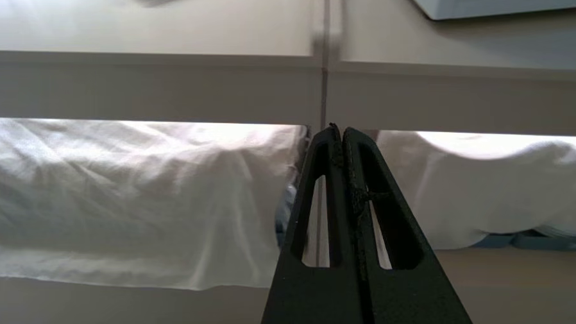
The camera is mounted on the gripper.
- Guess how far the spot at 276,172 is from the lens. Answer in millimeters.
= 769
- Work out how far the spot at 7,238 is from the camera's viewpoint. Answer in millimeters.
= 866
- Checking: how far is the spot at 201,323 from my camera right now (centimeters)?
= 99.1
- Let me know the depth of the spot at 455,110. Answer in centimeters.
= 48.1
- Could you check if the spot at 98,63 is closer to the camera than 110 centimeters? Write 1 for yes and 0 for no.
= 1
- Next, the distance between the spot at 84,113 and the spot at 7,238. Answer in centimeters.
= 50.6
